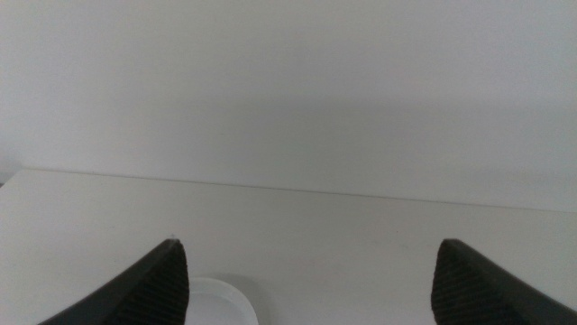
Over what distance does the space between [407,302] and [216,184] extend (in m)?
0.367

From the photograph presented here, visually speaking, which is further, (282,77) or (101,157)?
(101,157)

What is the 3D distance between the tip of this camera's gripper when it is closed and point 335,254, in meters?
0.482

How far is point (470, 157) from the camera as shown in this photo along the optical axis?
574 millimetres

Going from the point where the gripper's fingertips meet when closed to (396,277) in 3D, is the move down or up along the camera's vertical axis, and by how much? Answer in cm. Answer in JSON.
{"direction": "down", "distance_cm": 12.3}

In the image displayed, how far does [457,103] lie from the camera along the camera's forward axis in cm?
52.9

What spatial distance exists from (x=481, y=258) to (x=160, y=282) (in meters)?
0.079

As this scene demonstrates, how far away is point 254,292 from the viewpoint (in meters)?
0.549

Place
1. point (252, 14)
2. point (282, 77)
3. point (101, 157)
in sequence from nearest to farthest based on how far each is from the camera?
point (252, 14)
point (282, 77)
point (101, 157)

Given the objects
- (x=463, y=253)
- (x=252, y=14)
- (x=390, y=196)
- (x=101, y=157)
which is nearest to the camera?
(x=463, y=253)

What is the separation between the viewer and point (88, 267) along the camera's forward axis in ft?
1.941

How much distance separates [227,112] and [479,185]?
39.0 cm

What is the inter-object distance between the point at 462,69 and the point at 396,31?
3.74 inches

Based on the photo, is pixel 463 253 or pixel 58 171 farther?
pixel 58 171

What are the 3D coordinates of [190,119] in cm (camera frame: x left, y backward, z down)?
(15.8, -65.6, -6.8)

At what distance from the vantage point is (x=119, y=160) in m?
0.764

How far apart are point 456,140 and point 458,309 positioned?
50.0cm

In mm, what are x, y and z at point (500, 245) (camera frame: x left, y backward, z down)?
(-293, -568, 115)

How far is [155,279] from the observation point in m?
0.095

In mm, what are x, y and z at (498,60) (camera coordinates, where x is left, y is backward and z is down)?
(-248, -486, -119)

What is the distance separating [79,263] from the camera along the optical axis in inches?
23.56

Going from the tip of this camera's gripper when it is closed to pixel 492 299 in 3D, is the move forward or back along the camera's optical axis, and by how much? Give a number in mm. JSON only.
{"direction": "back", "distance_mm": 31}

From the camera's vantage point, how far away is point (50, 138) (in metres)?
0.772

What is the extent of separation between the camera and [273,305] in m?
0.532

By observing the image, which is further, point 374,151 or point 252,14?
point 374,151

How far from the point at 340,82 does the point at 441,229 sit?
0.262 metres

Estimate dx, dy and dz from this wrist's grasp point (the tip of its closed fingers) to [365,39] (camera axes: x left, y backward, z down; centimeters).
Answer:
(-8.8, -38.8, -18.3)
